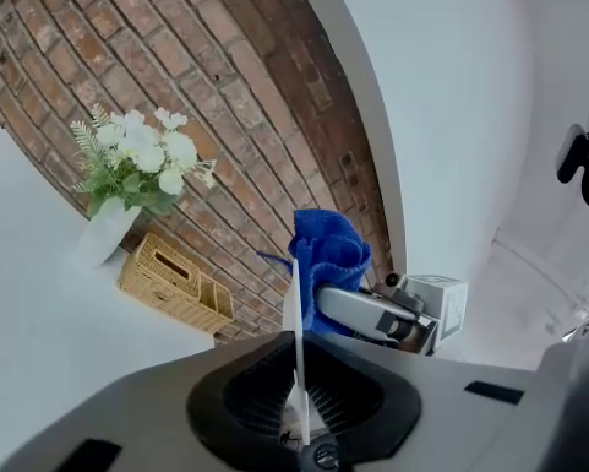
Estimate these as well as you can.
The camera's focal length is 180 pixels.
**Depth to the plate at pixel (296, 319), please. A rough figure will do.**
Approximately 106 mm.

**How much is the distance from the spot at (289, 141) to the cloth at pixel (327, 256)? A rough figure will do.**
Approximately 376 mm.

**Distance of the spot at (274, 175) from the lens? A rough figure will do.**
Roughly 461 mm.

**The plate at pixel (296, 319) to the spot at (161, 191), how far? A rough figure will do.**
266 mm

**The spot at (325, 294) and the spot at (265, 237): how much farther off is the second one? A rough figure will do.**
Close to 394 mm.

**Is the cloth at pixel (327, 256) nearer to the camera than the spot at (404, 361), or the other way round?**
The closer one is the spot at (404, 361).

